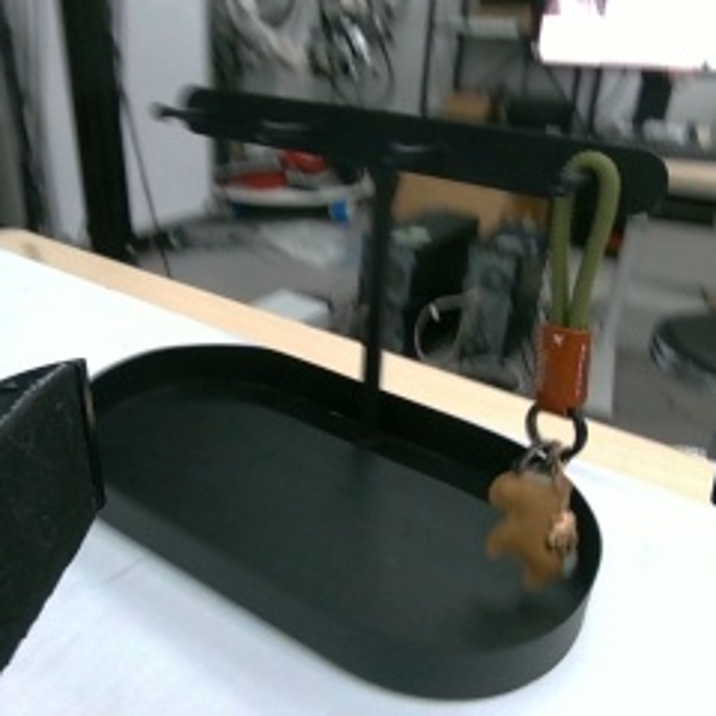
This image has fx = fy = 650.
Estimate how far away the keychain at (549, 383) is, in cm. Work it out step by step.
Physical span: about 18.9 cm
Opposite edges: (525, 585), (576, 156)
Span in pixels = sqrt((576 - 525)^2 + (585 - 156)^2) = 432 px
Distance = focal length * physical span / span in pixels = 650 * 18.9 / 432 = 28.4 cm
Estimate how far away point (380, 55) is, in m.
3.10
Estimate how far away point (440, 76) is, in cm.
323.1
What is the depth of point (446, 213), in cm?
194.2
